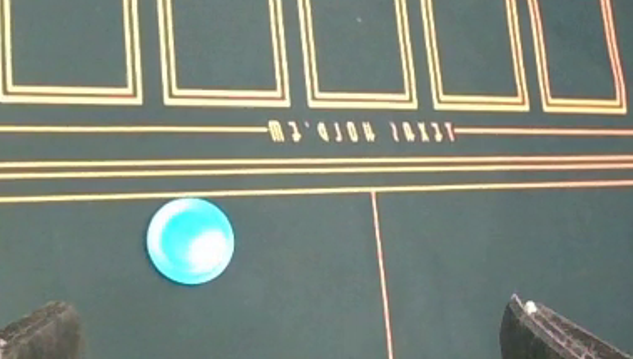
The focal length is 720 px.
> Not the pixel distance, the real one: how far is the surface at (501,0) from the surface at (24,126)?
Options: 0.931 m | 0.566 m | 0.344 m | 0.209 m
0.344 m
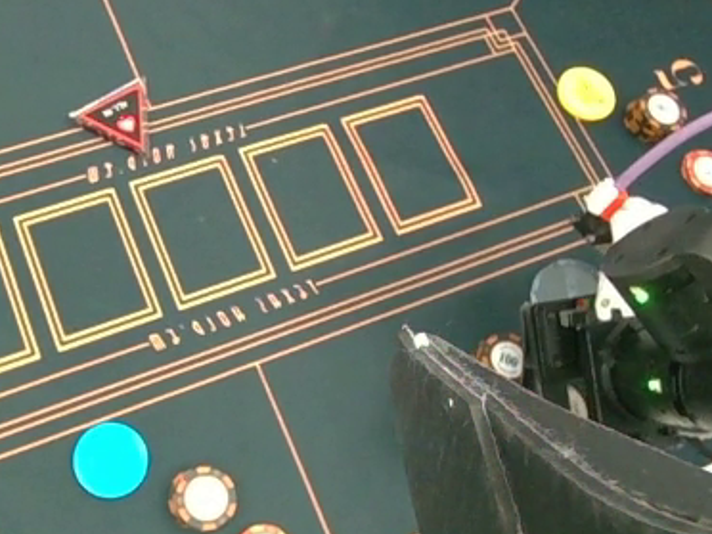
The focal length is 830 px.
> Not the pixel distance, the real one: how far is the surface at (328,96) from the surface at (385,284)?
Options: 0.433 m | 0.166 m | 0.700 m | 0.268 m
0.166 m
